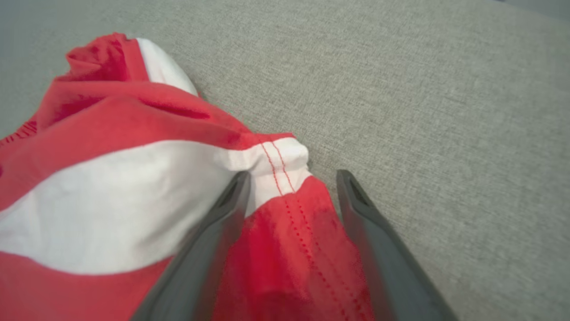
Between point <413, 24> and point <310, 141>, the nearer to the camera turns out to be point <310, 141>.
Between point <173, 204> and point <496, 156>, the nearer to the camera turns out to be point <173, 204>.
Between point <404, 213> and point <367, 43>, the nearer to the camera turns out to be point <404, 213>.
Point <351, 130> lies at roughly 114 mm from the camera.
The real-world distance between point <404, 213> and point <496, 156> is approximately 52 mm.
